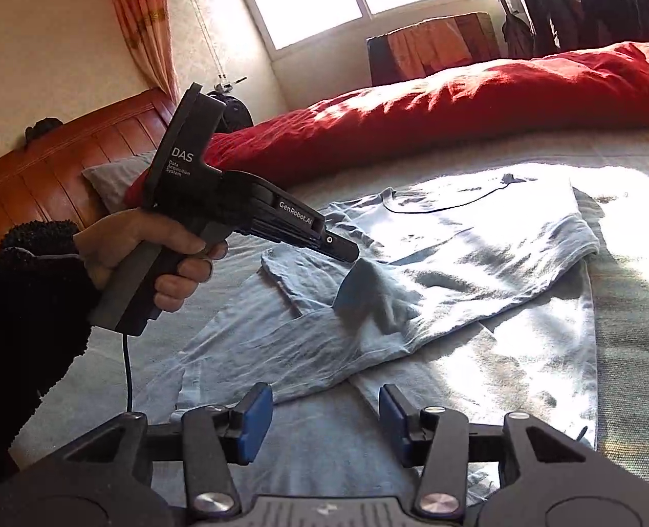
Figure out whether the spot at pixel (391, 63) or the spot at pixel (617, 200) is nearer the camera.
In this photo, of the spot at pixel (617, 200) and the spot at pixel (391, 63), the one closer to the camera is the spot at pixel (617, 200).
how far away is the dark sleeve at pixel (3, 311) from the camera in this shot
The z-distance from the camera to the dark sleeve at pixel (3, 311) is 19.2 centimetres.
which one is more distant the spot at pixel (114, 336) or the spot at pixel (75, 341)
When the spot at pixel (114, 336) and the spot at pixel (75, 341) are compared by camera distance, the farther is the spot at pixel (114, 336).
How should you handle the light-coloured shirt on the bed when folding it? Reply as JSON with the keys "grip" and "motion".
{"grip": "pinch the fabric gently at an edge", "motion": "lift slowly, fold it over and smooth out the wrinkles"}
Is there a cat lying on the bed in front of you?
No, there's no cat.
Answer this for the image: the spot at pixel (101, 134) closer to the camera than the spot at pixel (514, 337)? Return a boolean.
false
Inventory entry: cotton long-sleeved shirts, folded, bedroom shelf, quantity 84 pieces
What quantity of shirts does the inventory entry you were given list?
84 pieces
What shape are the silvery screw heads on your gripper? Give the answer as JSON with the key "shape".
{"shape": "round"}
